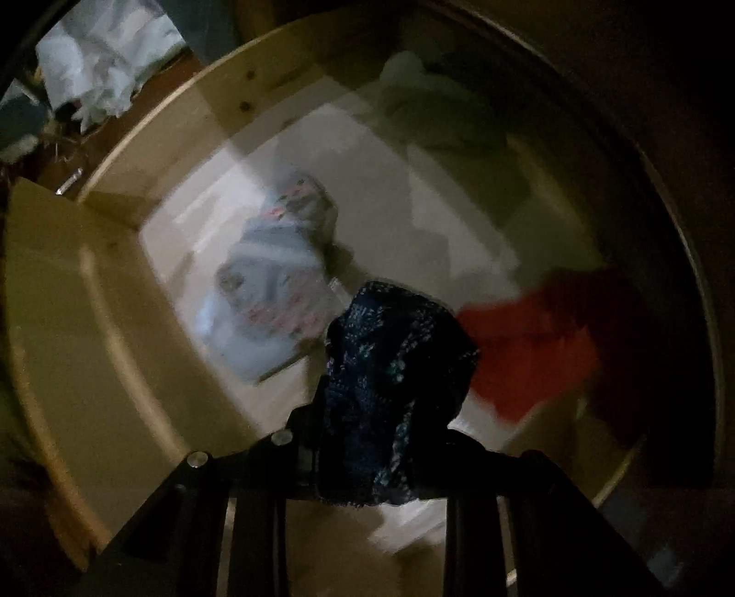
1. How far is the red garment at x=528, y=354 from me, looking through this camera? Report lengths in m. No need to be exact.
Close to 0.17 metres.
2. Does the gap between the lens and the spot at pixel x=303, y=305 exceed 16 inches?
no
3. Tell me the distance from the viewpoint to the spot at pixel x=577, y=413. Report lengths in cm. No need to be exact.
The camera is 15 centimetres from the spot at pixel x=577, y=413.
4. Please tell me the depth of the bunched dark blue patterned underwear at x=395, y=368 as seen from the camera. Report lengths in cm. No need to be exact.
I'd estimate 8 centimetres.
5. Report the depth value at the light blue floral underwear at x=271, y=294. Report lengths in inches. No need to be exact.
6 inches or so.
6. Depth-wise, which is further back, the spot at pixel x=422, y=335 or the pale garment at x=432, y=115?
Probably the pale garment at x=432, y=115.
